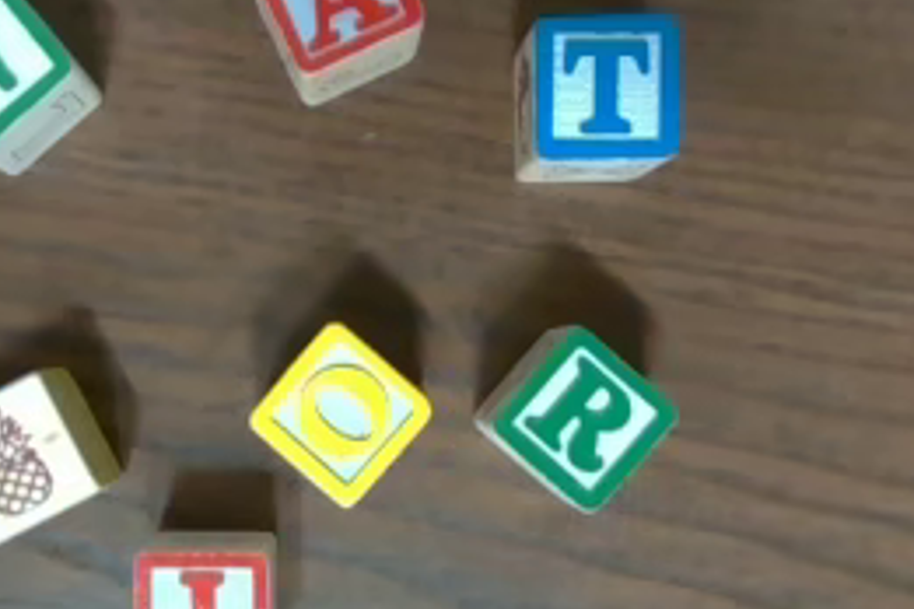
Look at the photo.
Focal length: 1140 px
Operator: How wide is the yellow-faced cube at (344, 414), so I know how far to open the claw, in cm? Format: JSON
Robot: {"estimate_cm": 3.0}
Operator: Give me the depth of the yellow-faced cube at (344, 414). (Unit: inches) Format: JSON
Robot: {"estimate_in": 9.7}
